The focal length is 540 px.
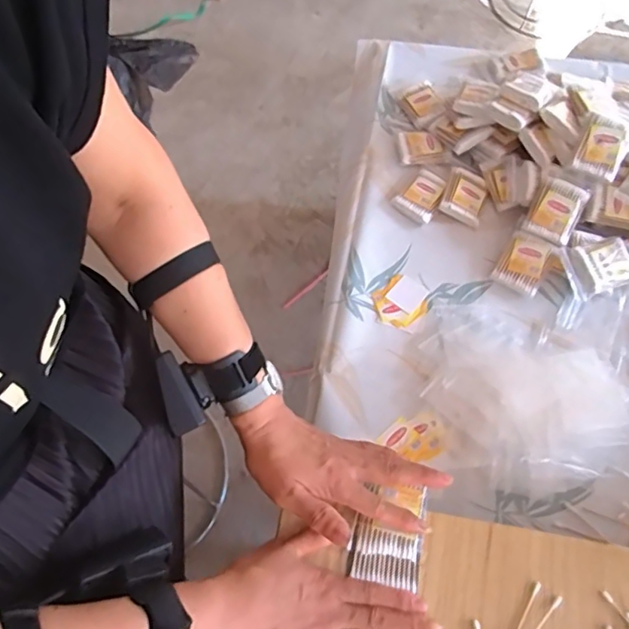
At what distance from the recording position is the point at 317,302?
3.982 feet

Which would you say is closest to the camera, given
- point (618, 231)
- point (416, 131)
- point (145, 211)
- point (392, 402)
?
point (145, 211)

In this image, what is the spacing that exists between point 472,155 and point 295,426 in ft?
1.533

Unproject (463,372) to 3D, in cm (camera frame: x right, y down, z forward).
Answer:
(16.4, 6.4, 59.3)

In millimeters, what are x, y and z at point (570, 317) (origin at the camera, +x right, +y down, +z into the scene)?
(311, 4, 651)

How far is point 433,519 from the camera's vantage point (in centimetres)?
49.5

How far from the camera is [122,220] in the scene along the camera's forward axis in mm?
416

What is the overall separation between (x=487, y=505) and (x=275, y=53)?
1.464 m

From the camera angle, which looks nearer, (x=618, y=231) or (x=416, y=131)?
(x=618, y=231)

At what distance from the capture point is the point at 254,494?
1.012 m

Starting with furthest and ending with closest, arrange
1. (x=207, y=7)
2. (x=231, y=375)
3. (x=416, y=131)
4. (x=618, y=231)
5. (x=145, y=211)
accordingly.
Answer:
(x=207, y=7)
(x=416, y=131)
(x=618, y=231)
(x=231, y=375)
(x=145, y=211)

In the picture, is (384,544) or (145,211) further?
(384,544)

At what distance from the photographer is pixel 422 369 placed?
2.034 feet

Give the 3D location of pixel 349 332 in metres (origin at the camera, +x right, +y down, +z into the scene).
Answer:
(0.042, 0.021, 0.643)

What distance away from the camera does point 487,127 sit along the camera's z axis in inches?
27.95

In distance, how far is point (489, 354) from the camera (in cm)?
60.5

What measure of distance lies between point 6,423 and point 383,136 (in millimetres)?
644

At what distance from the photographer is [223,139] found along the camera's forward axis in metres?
1.438

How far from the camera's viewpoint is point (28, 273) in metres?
0.265

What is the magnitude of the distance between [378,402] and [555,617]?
0.257 meters

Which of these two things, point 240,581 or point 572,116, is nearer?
point 240,581

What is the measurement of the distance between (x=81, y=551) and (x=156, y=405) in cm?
12.3

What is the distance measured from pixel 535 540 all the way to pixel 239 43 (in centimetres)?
158.8
